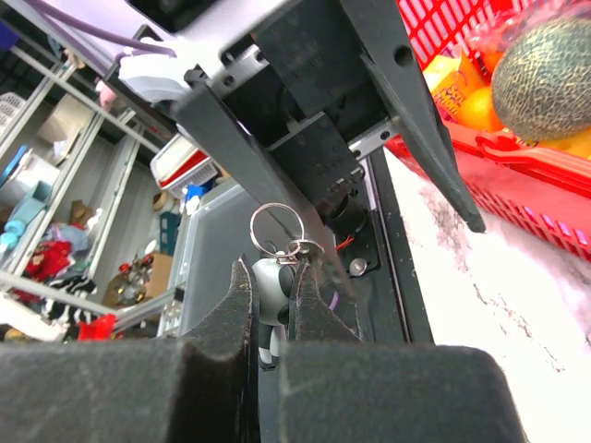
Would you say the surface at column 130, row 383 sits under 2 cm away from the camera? Nope
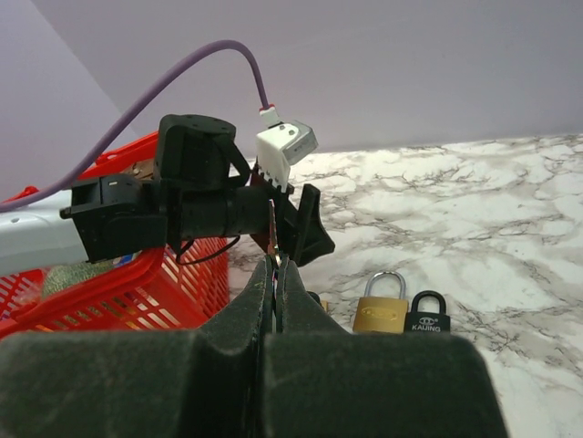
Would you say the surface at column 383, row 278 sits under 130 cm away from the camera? Yep
